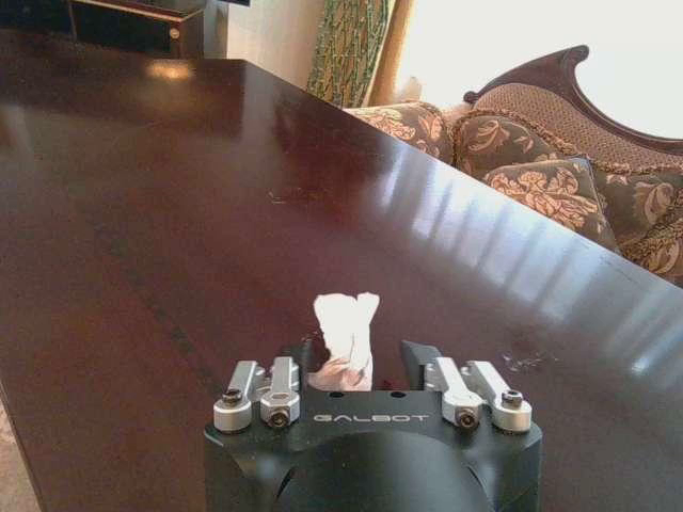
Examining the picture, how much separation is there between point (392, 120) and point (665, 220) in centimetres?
85.6

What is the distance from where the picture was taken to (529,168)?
4.211 feet

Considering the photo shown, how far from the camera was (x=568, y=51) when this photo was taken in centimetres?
142.8

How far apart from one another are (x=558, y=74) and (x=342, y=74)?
92.9cm

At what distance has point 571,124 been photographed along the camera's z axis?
1.418 metres

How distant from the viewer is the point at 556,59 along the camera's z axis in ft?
4.762

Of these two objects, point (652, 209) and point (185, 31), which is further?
point (185, 31)

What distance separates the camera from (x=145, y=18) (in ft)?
6.291

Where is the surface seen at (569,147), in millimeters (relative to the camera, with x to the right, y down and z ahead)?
(749, -361, 1336)

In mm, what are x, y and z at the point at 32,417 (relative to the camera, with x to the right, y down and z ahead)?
(-126, 66, 172)

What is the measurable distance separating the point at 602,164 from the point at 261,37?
2018 mm

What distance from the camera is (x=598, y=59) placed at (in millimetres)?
1400

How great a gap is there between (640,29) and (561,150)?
441 millimetres

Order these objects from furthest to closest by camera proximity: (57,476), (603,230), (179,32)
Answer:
(179,32), (603,230), (57,476)

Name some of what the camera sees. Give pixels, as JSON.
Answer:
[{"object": "paper scrap", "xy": [344, 334]}]

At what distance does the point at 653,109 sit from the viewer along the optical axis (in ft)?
4.339

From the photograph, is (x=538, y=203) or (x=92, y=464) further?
(x=538, y=203)

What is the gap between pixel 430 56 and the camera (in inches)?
93.95
